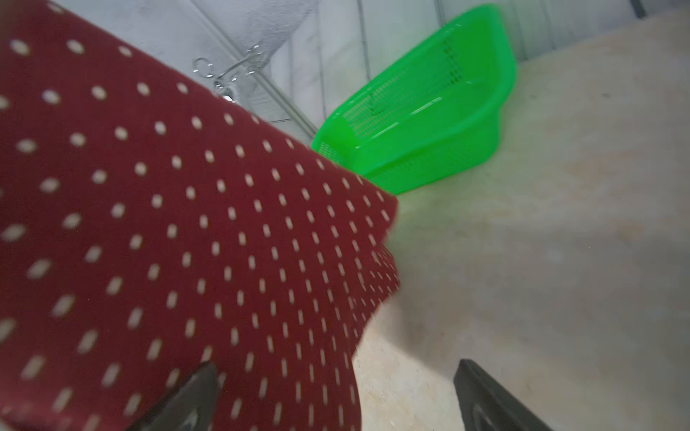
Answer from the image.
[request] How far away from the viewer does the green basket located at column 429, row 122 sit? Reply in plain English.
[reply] Depth: 432 mm.
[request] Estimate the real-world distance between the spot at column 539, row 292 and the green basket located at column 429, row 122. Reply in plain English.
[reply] The distance is about 310 mm.
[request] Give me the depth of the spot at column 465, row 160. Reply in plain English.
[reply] That's 311 mm.
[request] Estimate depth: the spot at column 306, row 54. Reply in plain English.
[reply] 589 mm from the camera.
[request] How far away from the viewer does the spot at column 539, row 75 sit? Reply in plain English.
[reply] It's roughly 323 mm from the lens.
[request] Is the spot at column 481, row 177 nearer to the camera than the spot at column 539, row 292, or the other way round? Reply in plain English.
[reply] The nearer one is the spot at column 539, row 292.
